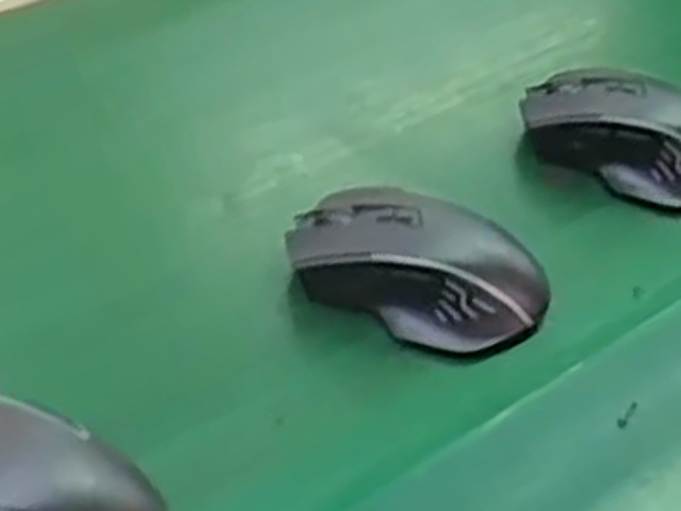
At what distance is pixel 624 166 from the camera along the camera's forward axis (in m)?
0.60

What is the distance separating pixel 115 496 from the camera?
43.1 cm

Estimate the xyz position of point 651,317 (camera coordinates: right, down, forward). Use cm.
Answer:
(14.1, 2.8, 53.7)

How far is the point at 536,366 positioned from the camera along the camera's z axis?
514mm

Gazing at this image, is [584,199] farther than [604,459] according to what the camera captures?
Yes

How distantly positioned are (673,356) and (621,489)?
8.5cm

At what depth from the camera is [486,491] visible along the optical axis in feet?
1.49

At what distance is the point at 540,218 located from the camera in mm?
595

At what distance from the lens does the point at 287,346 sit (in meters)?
0.53

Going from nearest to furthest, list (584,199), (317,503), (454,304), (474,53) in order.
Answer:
(317,503)
(454,304)
(584,199)
(474,53)

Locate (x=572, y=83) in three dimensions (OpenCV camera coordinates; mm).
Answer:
(122, -91, 626)

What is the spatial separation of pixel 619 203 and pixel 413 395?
0.577 ft

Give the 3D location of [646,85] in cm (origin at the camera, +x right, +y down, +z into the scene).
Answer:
(15.6, -8.7, 60.6)

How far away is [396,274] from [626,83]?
18.2cm

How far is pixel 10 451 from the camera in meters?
0.43

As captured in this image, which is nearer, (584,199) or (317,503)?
(317,503)

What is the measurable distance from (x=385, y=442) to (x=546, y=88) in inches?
9.75

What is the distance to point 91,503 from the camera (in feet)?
1.40

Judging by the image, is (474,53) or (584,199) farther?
(474,53)

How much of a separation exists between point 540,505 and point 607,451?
0.04 m

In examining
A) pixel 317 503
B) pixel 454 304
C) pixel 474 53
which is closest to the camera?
pixel 317 503

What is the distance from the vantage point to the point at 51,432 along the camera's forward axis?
43.9cm

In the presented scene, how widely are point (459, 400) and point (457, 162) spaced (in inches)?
6.72
